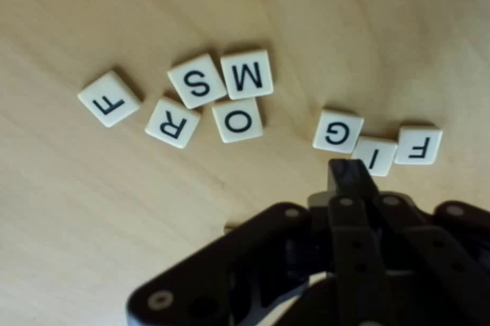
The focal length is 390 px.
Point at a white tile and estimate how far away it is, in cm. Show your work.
Pixel: (106, 96)
Edges: (93, 81), (124, 118)
Size in the image = √((124 - 93)² + (118 - 81)²) = 48 px
True size ≈ 1.8 cm
Depth = focal length × true size / size in the image = 390 × 1.8 / 48 = 14.6 cm
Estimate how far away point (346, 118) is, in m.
0.168
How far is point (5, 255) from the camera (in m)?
0.208
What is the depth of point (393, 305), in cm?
7.6
